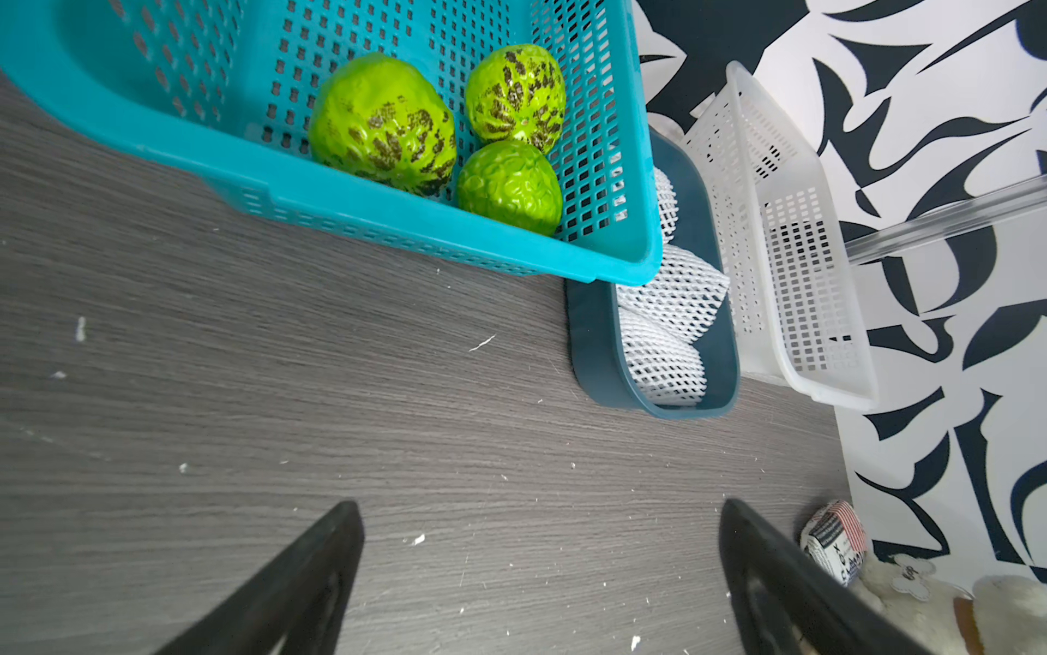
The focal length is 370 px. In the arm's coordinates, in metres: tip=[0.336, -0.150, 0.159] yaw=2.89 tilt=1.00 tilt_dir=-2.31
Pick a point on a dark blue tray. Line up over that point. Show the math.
Dark blue tray: pixel (597, 358)
Where the gripper would land: (382, 492)
Error right in the picture ≈ 0.128 m
Error up in the picture ≈ 0.080 m
Picture right, in the arm's axes = (cos(yaw), sin(yaw)) = (cos(2.89), sin(2.89)) = (-0.969, 0.249)
Picture up, in the arm's axes = (-sin(yaw), cos(yaw)) = (-0.249, -0.969)
Move = error right × picture right + error up × picture up = 0.128 × (-0.969, 0.249) + 0.080 × (-0.249, -0.969) = (-0.144, -0.046) m
Target = tip + move = (0.336, -0.150) + (-0.144, -0.046) = (0.192, -0.196) m
Distance to move = √((-0.144)² + (-0.046)²) = 0.151 m
Already lined up (within 0.02 m)? 0.151 ≥ 0.02, so no
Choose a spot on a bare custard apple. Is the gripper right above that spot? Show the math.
Bare custard apple: pixel (383, 121)
Where the gripper would land: (382, 492)
Error right in the picture ≈ -0.043 m
Error up in the picture ≈ 0.157 m
Picture right, in the arm's axes = (cos(yaw), sin(yaw)) = (cos(2.89), sin(2.89)) = (-0.969, 0.249)
Picture up, in the arm's axes = (-sin(yaw), cos(yaw)) = (-0.249, -0.969)
Move = error right × picture right + error up × picture up = -0.043 × (-0.969, 0.249) + 0.157 × (-0.249, -0.969) = (0.003, -0.163) m
Target = tip + move = (0.336, -0.150) + (0.003, -0.163) = (0.339, -0.313) m
Distance to move = √(0.003² + (-0.163)²) = 0.163 m
Lined up (within 0.02 m)? 0.163 ≥ 0.02, so no
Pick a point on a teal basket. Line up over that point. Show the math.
Teal basket: pixel (191, 83)
Where the gripper would land: (382, 492)
Error right in the picture ≈ -0.116 m
Error up in the picture ≈ 0.157 m
Picture right, in the arm's axes = (cos(yaw), sin(yaw)) = (cos(2.89), sin(2.89)) = (-0.969, 0.249)
Picture up, in the arm's axes = (-sin(yaw), cos(yaw)) = (-0.249, -0.969)
Move = error right × picture right + error up × picture up = -0.116 × (-0.969, 0.249) + 0.157 × (-0.249, -0.969) = (0.073, -0.181) m
Target = tip + move = (0.336, -0.150) + (0.073, -0.181) = (0.409, -0.331) m
Distance to move = √(0.073² + (-0.181)²) = 0.195 m
Already lined up (within 0.02 m)? 0.195 ≥ 0.02, so no
